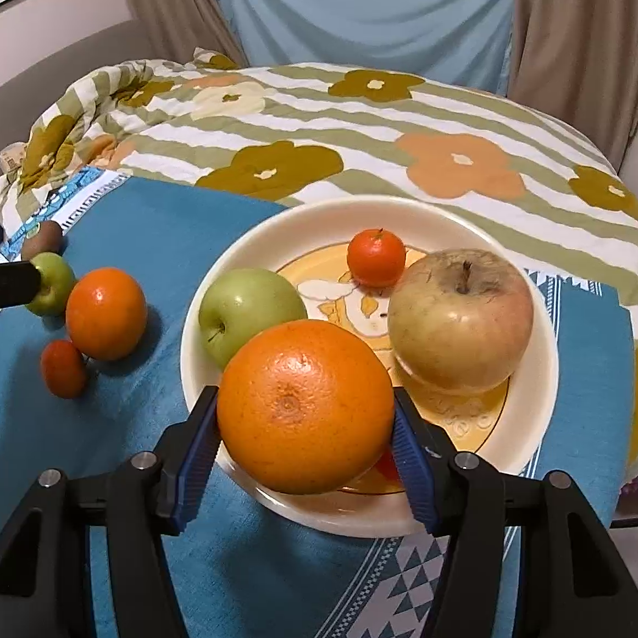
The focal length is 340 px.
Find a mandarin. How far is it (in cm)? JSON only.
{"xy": [306, 396], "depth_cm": 9.0}
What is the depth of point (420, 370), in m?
0.136
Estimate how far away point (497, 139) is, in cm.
63.5
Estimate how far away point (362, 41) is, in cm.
106.1
